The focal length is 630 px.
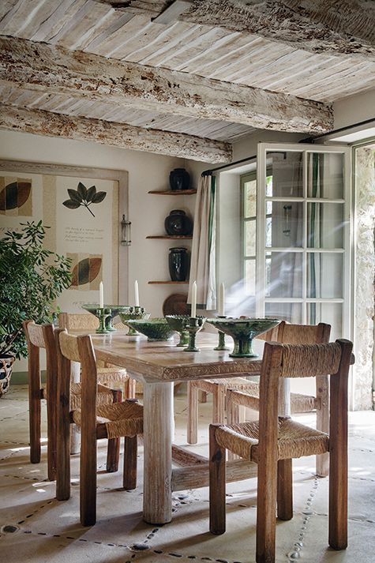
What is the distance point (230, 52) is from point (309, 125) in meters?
1.21

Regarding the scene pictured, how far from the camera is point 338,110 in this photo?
16.1 ft

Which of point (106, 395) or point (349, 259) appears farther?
point (349, 259)

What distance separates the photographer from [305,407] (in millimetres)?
3480

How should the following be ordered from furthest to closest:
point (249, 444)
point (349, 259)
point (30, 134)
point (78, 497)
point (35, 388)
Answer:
point (30, 134), point (349, 259), point (35, 388), point (78, 497), point (249, 444)

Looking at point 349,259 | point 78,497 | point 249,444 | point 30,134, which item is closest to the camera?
point 249,444

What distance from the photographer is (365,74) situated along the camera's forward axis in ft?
13.9

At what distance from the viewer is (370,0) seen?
8.74 feet

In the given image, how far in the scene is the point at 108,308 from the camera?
12.9 feet

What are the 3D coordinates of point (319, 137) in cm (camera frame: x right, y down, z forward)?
(109, -119, 517)

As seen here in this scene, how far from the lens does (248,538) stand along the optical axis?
259cm

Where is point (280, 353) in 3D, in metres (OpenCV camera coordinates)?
(0.33, 0.26, 2.24)

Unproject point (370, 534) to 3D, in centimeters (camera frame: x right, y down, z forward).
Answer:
(77, 107, 264)

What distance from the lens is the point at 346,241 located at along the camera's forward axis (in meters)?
5.08

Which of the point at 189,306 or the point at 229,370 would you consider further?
the point at 189,306

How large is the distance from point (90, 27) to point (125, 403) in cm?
210

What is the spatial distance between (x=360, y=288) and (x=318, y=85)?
169 centimetres

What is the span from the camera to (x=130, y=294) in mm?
6902

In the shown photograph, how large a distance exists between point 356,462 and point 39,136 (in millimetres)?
4496

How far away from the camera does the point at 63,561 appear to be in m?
2.38

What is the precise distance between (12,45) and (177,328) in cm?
198

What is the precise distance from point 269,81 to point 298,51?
62 cm
